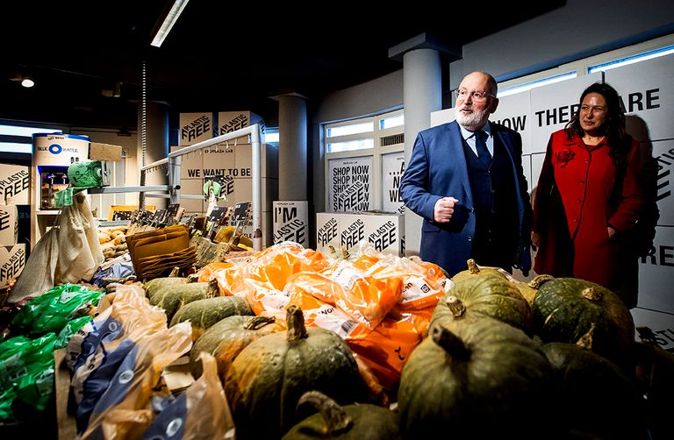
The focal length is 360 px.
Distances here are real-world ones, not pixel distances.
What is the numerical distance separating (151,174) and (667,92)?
789cm

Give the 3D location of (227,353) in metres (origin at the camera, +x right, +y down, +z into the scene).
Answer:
(-0.26, 0.32, 0.87)

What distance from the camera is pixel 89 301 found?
5.97 feet

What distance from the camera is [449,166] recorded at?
2232 millimetres

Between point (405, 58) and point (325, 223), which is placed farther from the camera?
point (325, 223)

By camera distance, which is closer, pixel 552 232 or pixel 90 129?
pixel 552 232

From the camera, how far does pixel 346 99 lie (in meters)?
6.50

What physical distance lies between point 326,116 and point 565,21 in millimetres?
4114

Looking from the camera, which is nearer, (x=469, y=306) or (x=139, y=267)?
(x=469, y=306)

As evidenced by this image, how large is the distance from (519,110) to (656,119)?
919 millimetres

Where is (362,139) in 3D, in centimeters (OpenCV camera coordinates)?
(46, -142, 642)

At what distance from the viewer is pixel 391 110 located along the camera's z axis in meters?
5.93

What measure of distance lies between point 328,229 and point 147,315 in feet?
14.4

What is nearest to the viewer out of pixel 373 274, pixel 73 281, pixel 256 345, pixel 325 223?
pixel 256 345

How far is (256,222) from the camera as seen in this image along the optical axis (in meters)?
2.28

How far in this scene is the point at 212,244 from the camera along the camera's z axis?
2.33 meters

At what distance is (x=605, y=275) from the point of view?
240cm

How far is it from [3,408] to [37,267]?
5.19 ft

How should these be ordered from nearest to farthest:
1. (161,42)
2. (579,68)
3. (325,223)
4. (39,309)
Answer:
(39,309) → (579,68) → (161,42) → (325,223)

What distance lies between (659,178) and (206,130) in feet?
22.4

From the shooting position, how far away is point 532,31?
387 cm

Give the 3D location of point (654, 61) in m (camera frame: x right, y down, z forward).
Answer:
(2.11, -1.05, 2.40)

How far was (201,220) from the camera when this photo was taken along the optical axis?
9.50 ft
